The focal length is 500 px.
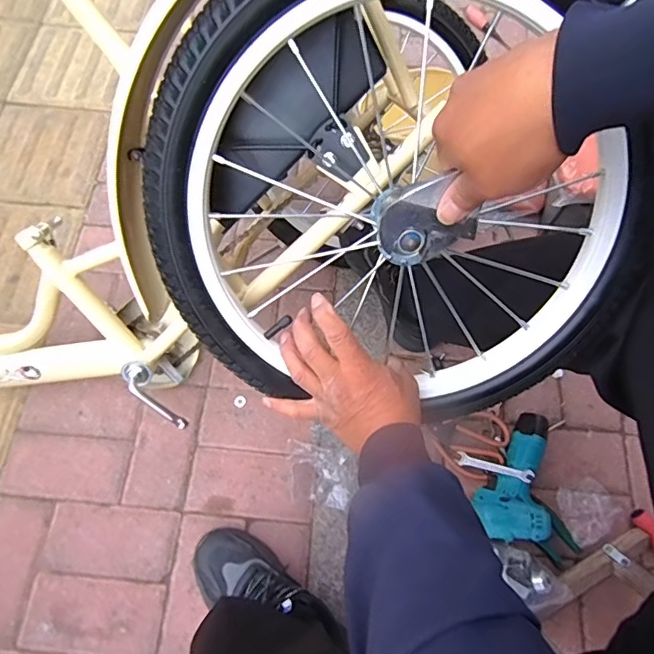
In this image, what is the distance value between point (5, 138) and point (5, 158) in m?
0.05

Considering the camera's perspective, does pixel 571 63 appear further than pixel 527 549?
No

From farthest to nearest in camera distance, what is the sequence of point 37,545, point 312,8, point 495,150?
point 37,545 → point 312,8 → point 495,150

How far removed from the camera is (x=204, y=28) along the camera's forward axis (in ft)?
1.15

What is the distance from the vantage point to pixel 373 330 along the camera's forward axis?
88.6 centimetres

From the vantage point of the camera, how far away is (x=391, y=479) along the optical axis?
1.267ft

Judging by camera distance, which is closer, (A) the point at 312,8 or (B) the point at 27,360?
(A) the point at 312,8

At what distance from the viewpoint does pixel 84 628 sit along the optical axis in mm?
682

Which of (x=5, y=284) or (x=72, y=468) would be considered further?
(x=5, y=284)

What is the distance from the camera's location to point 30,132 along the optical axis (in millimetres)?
990

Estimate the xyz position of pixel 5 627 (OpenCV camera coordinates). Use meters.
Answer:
(-0.435, 0.408, 0.672)

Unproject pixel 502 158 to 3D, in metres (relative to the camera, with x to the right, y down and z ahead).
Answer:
(0.105, -0.101, 0.296)

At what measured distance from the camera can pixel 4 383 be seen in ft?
2.45

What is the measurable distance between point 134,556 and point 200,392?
257 mm

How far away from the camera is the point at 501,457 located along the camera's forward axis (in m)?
0.78

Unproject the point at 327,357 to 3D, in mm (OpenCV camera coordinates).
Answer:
(0, 28, 465)

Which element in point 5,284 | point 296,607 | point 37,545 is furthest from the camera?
point 5,284

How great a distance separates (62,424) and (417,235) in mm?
670

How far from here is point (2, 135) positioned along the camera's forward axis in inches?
38.86

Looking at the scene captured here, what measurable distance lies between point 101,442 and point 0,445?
0.499ft

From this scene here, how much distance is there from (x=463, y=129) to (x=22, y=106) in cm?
105.7

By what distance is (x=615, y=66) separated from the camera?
0.815 ft

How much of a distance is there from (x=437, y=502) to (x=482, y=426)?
1.588 ft
